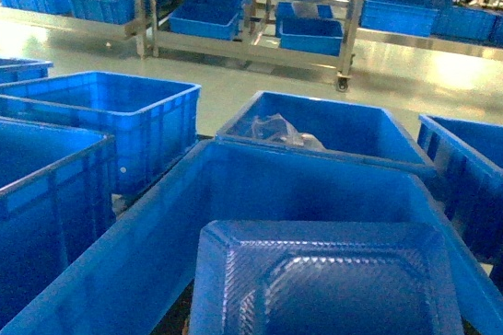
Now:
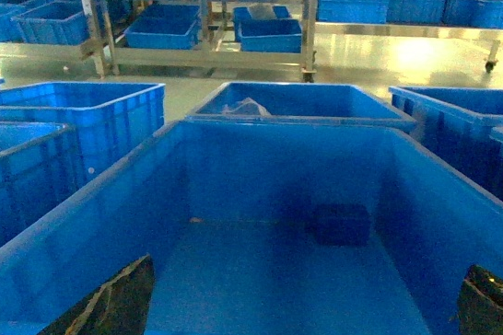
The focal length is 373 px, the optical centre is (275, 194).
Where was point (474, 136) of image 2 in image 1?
[492, 191]
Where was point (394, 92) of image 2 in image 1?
[423, 121]
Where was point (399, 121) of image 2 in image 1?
[419, 166]
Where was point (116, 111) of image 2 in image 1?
[152, 115]
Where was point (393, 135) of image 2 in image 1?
[410, 182]
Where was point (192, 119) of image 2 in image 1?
[221, 140]
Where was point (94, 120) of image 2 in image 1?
[131, 124]
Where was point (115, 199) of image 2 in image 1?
[144, 229]
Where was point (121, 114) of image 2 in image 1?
[156, 118]
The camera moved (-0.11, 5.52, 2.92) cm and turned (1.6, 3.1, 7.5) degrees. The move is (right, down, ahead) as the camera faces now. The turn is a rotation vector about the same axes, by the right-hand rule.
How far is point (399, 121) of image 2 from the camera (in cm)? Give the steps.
Match in image 1: (419, 166)
Lens distortion: small
Corrected for the turn = (419, 166) rotated by (-1.6, -3.1, -7.5) degrees = (392, 160)
Disparity in y = 160 − 121 = 39 px
Pixels from centre = 160 − 194 = -34 px
Depth = (focal length × move down − pixels from centre × move ahead) ÷ disparity = (373 × 5.52 − (-34) × 2.92) ÷ 39 = (2058.96 − (-99.28)) ÷ 39 = 2158.24 ÷ 39 = 55.3 cm
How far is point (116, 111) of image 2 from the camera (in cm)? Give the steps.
Match in image 1: (152, 115)
Lens distortion: small
Corrected for the turn = (152, 115) rotated by (-1.6, -3.1, -7.5) degrees = (121, 143)
Disparity in y = 143 − 111 = 32 px
Pixels from centre = 143 − 194 = -51 px
Depth = (focal length × move down − pixels from centre × move ahead) ÷ disparity = (373 × 5.52 − (-51) × 2.92) ÷ 32 = (2058.96 − (-148.92)) ÷ 32 = 2207.88 ÷ 32 = 69.0 cm
